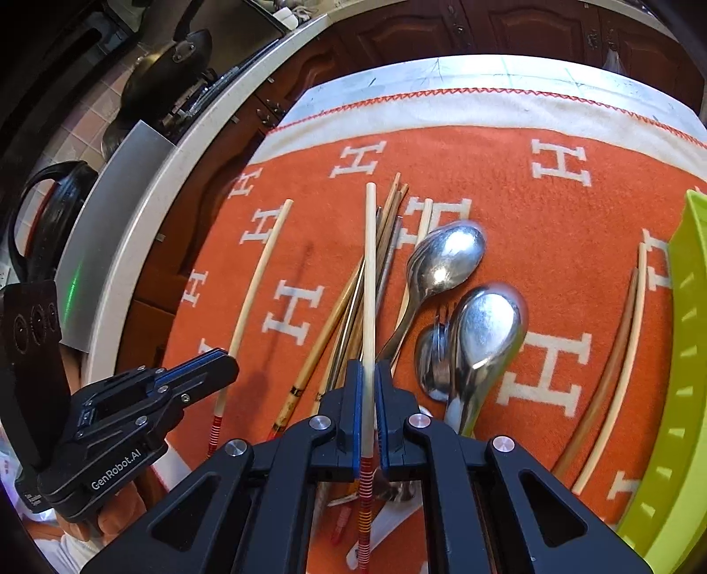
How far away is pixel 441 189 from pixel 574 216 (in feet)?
0.32

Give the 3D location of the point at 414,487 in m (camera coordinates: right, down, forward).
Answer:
(0.025, 0.093, 0.113)

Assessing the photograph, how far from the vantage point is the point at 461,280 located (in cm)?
13.9

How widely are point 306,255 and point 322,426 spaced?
0.16 metres

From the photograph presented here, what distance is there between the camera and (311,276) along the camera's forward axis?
20.0 cm

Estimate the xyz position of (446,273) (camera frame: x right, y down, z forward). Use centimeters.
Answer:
(4.5, -1.7, 14.4)

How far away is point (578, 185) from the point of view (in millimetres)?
130

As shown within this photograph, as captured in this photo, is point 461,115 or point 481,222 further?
point 461,115

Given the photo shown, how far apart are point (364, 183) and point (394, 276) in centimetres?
9.4

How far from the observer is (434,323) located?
147 millimetres

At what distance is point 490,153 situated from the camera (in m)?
0.17

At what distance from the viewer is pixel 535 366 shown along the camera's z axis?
118mm

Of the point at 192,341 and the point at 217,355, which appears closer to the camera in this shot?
the point at 217,355

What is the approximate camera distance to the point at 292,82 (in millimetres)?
425

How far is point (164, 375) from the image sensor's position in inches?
4.71

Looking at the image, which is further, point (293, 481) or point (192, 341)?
point (192, 341)

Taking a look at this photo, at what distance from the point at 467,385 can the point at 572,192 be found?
5.80 inches
